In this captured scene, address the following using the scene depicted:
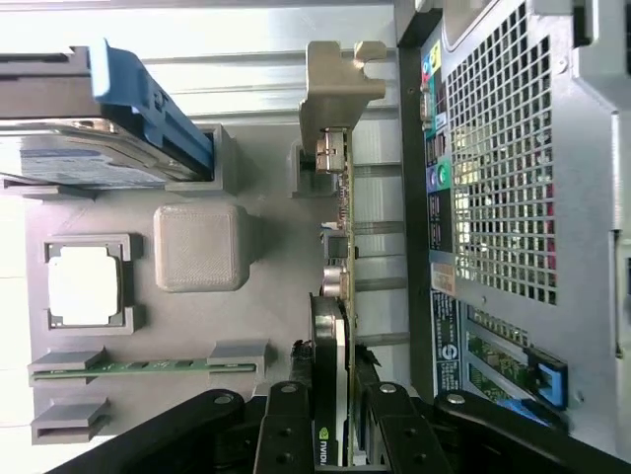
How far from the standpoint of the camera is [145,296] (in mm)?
262

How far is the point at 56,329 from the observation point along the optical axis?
0.246 metres

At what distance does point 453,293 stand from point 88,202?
0.787ft

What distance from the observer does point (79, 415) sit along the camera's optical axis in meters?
0.245

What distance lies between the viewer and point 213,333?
0.266 meters

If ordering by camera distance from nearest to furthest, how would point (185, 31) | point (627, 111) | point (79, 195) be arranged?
point (627, 111) < point (79, 195) < point (185, 31)

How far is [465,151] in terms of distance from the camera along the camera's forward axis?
0.200m

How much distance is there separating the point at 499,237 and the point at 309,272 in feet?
0.429

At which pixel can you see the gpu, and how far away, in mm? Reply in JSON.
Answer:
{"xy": [333, 335], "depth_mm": 139}

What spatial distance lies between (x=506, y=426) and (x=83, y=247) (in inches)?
9.86

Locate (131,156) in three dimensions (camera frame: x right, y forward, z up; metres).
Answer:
(-0.075, 0.158, 0.035)

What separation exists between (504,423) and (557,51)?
0.116 metres

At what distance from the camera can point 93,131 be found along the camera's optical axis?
0.398ft

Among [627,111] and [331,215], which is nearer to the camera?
[627,111]

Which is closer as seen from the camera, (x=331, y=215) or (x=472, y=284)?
(x=472, y=284)

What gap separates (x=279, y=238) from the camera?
266 mm

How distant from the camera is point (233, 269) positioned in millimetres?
124

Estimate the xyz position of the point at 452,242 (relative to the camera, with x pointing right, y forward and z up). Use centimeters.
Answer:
(7.9, 22.2, -0.1)
